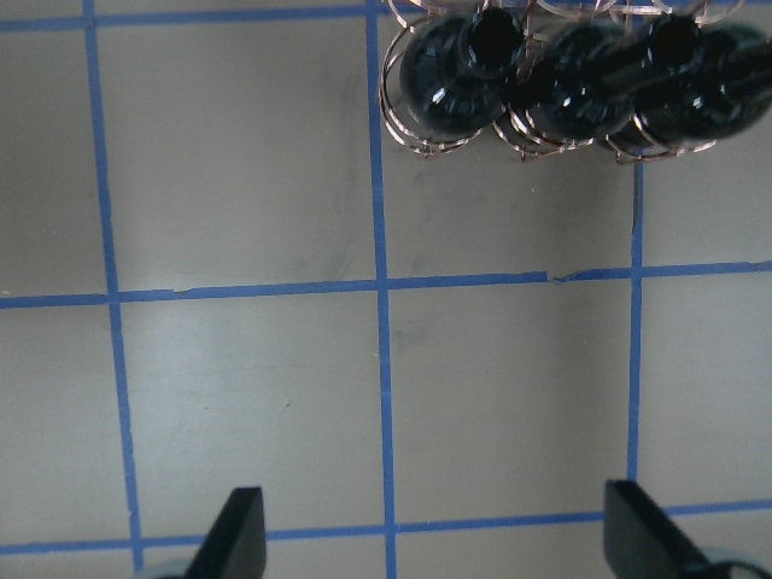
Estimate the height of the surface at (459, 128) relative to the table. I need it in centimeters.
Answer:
approximately 15.7 cm
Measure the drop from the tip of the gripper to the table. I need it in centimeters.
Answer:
approximately 36.0 cm
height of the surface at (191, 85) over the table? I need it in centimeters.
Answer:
approximately 0.0 cm
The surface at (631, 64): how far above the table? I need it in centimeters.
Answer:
approximately 22.6 cm
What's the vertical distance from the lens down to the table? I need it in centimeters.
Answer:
approximately 51.0 cm
